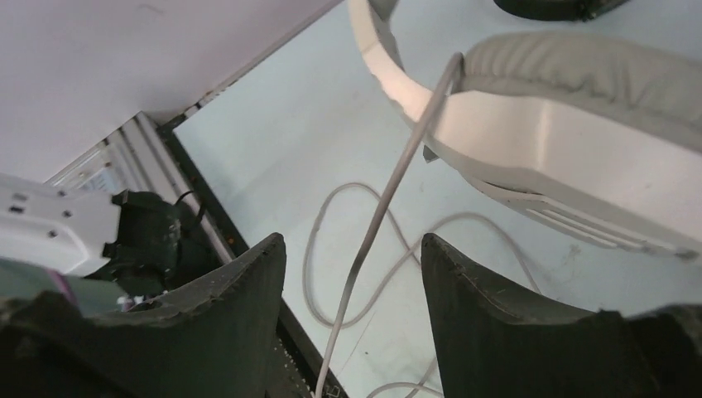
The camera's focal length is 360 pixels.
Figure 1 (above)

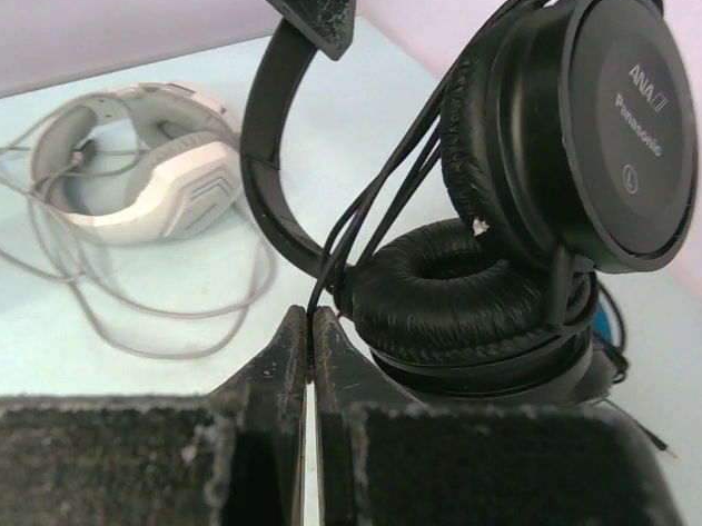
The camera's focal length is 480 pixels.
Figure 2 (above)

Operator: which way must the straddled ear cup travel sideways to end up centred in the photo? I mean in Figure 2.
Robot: right
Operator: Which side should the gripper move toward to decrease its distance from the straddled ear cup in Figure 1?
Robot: right
